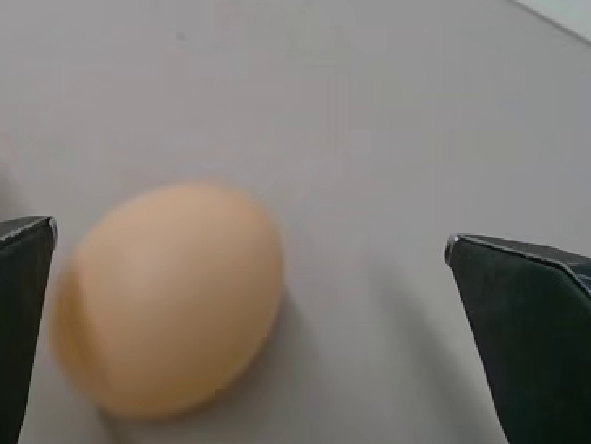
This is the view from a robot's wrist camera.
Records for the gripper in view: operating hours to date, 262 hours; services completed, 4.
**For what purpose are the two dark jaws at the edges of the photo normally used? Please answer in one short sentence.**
They are normally used for grasping and holding objects.

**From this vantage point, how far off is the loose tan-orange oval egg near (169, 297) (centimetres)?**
10.1

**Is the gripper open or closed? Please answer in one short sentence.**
The gripper is open.

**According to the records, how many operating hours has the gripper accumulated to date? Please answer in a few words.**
262 hours

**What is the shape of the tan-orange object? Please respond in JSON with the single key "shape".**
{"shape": "oval"}

